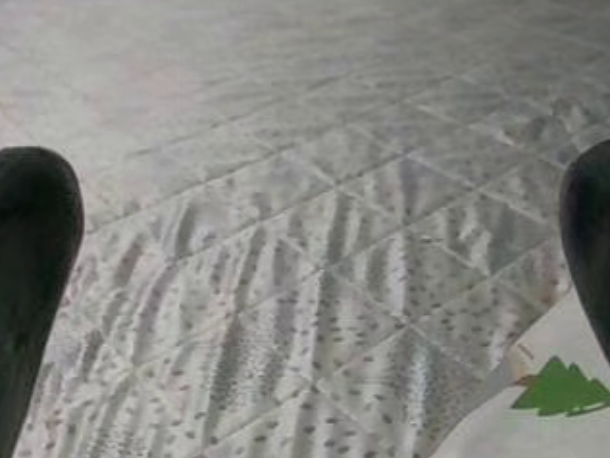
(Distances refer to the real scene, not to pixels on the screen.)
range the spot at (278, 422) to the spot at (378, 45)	61 centimeters
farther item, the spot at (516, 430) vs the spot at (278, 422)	the spot at (278, 422)
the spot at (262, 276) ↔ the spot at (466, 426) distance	31 centimeters
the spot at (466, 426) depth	40 centimeters
